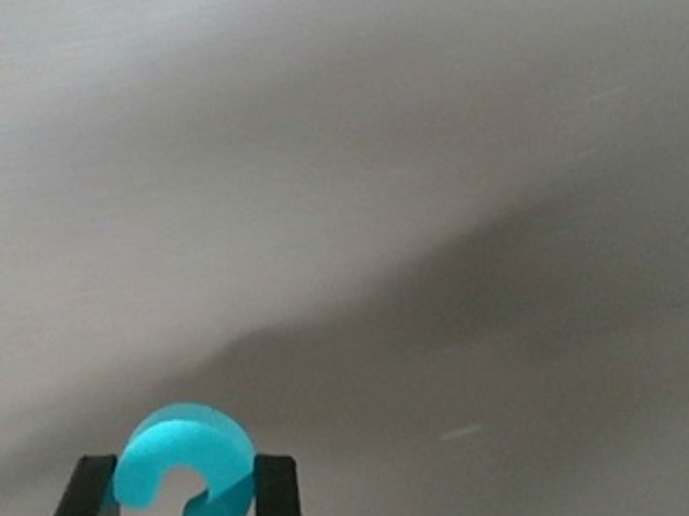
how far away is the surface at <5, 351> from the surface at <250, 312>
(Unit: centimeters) 6.1
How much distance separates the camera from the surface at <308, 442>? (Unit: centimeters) 21.4
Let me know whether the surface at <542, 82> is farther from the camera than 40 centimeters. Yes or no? No
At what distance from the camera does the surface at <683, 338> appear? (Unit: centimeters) 21.2
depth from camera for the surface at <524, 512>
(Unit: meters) 0.222
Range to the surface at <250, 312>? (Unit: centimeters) 20.3
